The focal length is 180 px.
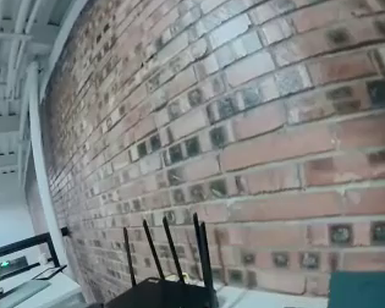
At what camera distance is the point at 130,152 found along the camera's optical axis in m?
0.67

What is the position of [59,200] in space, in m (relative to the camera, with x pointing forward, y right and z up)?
(1.451, -1.236, -0.349)

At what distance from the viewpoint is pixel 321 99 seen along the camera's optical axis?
312 millimetres

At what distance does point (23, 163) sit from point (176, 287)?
479.9cm

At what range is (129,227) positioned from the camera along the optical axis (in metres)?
0.70

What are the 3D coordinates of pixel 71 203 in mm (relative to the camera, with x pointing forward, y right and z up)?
(1198, -910, -319)

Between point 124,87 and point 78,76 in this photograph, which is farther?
point 78,76

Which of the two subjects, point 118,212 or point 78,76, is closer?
point 118,212

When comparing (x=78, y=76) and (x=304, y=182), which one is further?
(x=78, y=76)

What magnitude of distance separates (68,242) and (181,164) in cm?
168.3

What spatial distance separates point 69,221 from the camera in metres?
1.30

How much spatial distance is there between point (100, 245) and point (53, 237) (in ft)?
2.01

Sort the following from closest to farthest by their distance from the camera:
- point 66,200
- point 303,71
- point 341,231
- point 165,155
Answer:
point 341,231 → point 303,71 → point 165,155 → point 66,200

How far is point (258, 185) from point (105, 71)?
799mm

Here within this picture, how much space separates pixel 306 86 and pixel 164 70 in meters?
0.39

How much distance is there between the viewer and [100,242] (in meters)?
0.90

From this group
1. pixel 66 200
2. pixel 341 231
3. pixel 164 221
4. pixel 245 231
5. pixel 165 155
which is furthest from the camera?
pixel 66 200

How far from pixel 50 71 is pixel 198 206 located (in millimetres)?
1946

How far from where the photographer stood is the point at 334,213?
0.919 ft

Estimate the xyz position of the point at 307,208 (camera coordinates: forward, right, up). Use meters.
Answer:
(0.313, 0.224, -0.093)

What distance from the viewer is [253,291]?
0.35 meters

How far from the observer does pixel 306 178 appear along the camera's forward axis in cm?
32.0

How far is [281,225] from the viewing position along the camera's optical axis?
13.37 inches
